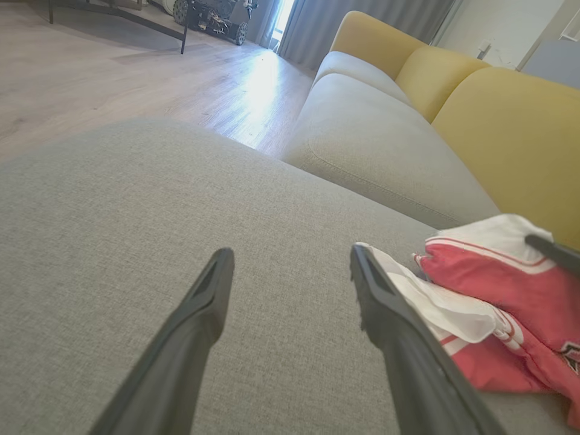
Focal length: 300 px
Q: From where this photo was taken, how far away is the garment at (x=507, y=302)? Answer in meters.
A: roughly 0.266 meters
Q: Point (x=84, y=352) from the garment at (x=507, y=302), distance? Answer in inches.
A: roughly 13.1 inches
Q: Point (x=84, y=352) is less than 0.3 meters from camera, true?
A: yes
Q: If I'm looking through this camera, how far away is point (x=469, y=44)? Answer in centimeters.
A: roughly 217.3 centimeters
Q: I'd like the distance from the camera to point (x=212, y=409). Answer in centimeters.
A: roughly 15.0 centimeters
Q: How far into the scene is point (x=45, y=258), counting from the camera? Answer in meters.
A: roughly 0.183 meters
